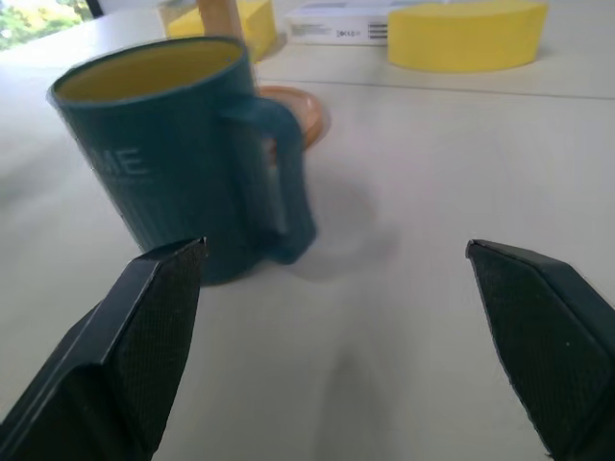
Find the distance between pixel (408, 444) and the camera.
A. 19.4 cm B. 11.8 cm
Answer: B
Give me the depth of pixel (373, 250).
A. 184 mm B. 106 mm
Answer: A
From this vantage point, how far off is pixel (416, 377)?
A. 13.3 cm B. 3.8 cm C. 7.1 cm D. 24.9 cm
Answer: A
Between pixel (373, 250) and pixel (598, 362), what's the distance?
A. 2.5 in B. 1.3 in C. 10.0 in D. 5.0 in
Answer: D
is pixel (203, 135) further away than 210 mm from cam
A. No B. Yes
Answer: A
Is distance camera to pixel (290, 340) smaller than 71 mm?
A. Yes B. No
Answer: B
